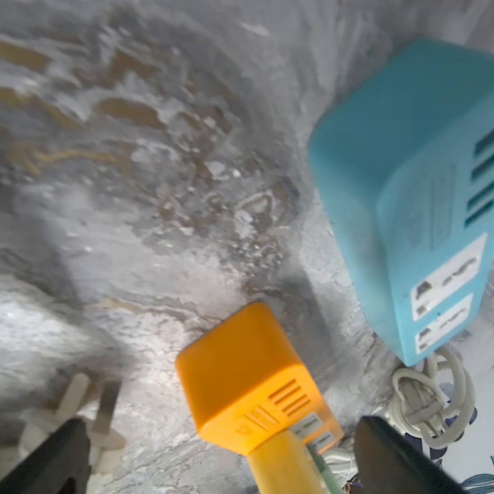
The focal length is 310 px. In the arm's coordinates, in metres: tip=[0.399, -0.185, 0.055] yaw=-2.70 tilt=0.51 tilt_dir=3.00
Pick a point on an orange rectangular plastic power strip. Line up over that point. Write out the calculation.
Orange rectangular plastic power strip: at (235, 367)
Where the gripper would land: (179, 326)
Gap right in the image ≈ 0.016 m
Gap up in the image ≈ -0.011 m
Image right, in the arm's axes = (cos(yaw), sin(yaw)) = (cos(-2.70), sin(-2.70)) = (-0.904, -0.427)
Image up, in the arm's axes = (-sin(yaw), cos(yaw)) = (0.427, -0.904)
Move = gap right * image right + gap up * image up = 0.016 * (-0.904, -0.427) + (-0.011) * (0.427, -0.904) = (-0.019, 0.003) m
New position = tip + move = (0.399, -0.185) + (-0.019, 0.003) = (0.380, -0.182) m
Distance to move = sqrt((-0.019)^2 + 0.003^2) = 0.019 m
Lined up before the move (within 0.02 m)? 0.019 < 0.02, so yes
